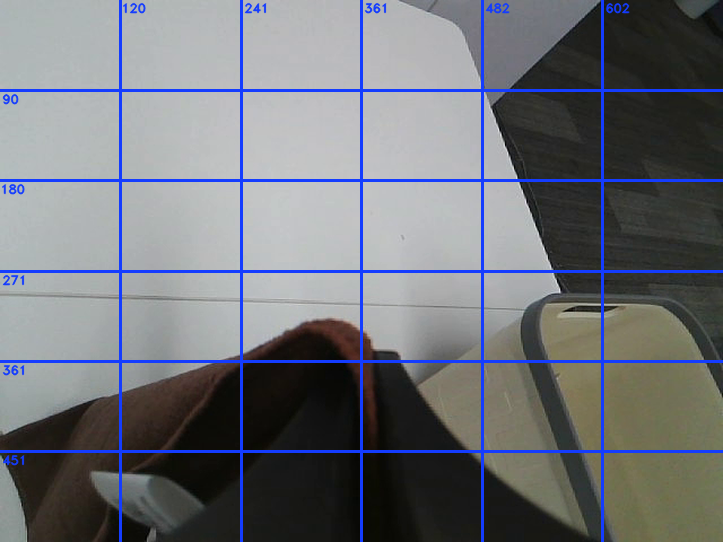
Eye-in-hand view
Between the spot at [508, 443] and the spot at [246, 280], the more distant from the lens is the spot at [246, 280].
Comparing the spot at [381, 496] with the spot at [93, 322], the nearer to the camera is the spot at [381, 496].
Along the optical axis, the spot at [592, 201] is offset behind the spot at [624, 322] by 197.4 cm.
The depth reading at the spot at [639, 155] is 306.3 cm.
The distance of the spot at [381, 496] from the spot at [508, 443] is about 39.7 cm.
